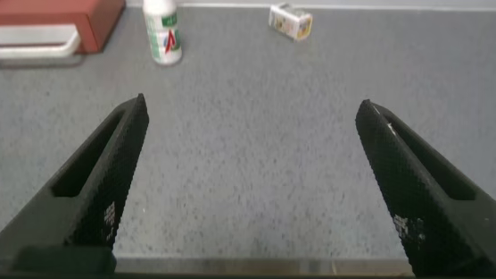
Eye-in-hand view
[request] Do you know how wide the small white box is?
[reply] around 4.7 centimeters
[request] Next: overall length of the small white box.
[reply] around 8.6 centimeters
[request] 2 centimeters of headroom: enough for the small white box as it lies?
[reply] no
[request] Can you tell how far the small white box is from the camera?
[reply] around 53.4 centimeters
